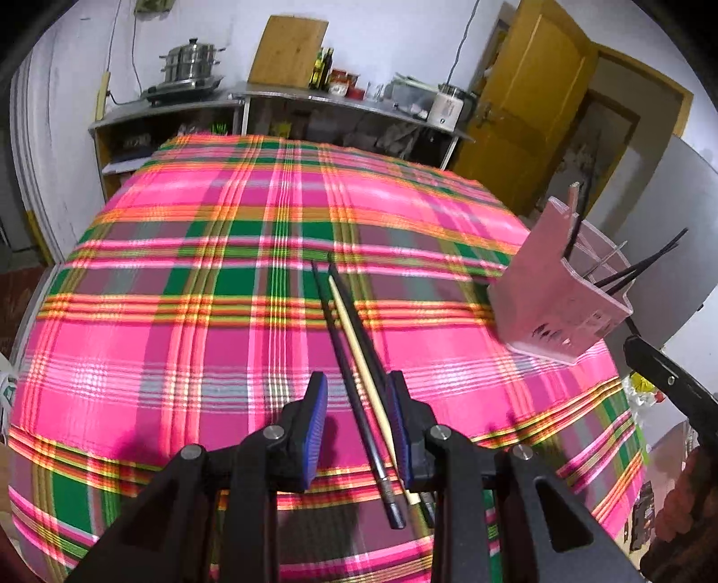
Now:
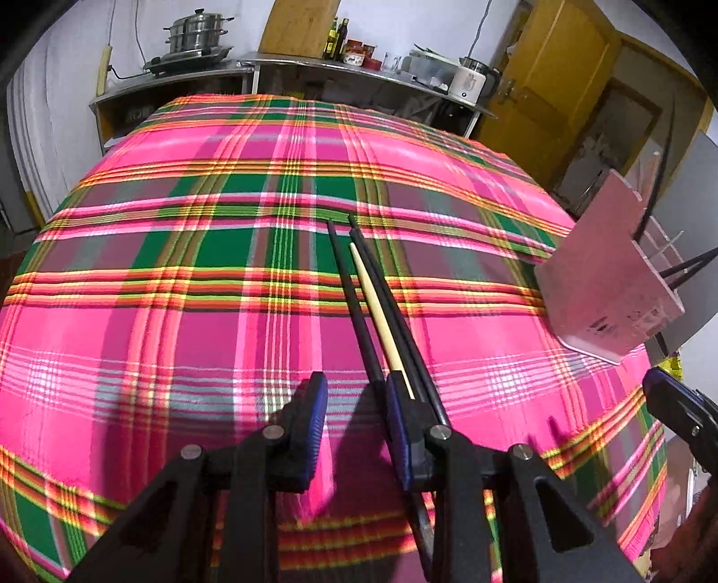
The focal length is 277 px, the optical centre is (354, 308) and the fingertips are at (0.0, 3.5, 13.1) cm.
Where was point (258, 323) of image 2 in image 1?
[263, 336]
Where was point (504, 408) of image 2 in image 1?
[449, 400]
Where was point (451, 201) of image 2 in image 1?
[414, 236]
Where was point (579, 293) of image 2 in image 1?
[525, 305]
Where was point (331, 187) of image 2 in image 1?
[314, 230]
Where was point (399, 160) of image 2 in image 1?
[371, 202]
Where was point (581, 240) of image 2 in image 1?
[526, 260]
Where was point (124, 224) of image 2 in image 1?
[149, 258]
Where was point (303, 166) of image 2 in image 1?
[292, 211]
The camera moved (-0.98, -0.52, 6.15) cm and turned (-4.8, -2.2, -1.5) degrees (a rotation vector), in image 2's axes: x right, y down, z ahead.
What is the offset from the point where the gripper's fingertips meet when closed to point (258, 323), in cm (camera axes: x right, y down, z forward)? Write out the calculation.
Same point in image 1: (263, 336)
Lens distortion: too large to triangulate
Depth by eye: about 13.7 cm
Right of the camera: about -5.0 cm
Down from the camera: about 0.8 cm
From the fingertips = (right, down, depth) - fingertips = (-5.0, 0.8, 13.7) - (0.0, 3.5, 13.1) = (-5.0, -2.7, 0.6) cm
Is that point where the fingertips would close? no
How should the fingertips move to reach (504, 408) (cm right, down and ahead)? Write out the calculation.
Same point in image 1: (449, 400)
Lens distortion: too large to triangulate
Depth by eye: about 14.1 cm
Right of the camera: about 9.0 cm
Down from the camera: about 6.0 cm
From the fingertips = (right, down, depth) - fingertips = (9.0, 6.0, 14.1) - (0.0, 3.5, 13.1) = (9.0, 2.5, 1.0) cm
Is that point where the fingertips would close? no
